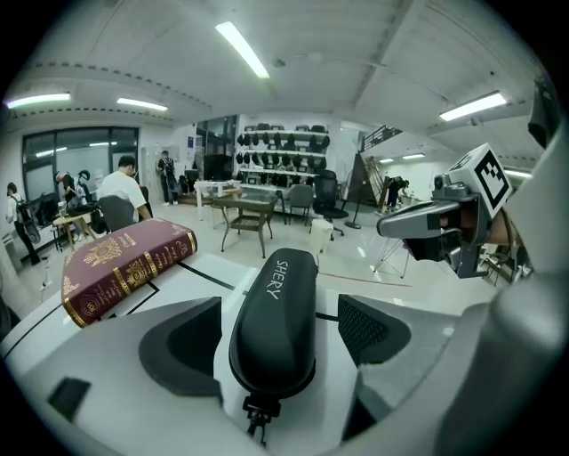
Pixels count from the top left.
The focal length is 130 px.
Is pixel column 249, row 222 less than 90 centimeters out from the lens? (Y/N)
N

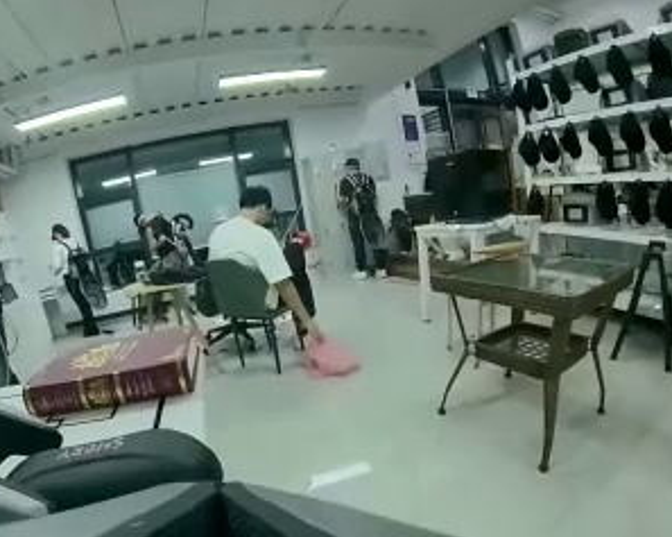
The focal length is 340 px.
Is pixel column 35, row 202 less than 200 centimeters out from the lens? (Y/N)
N

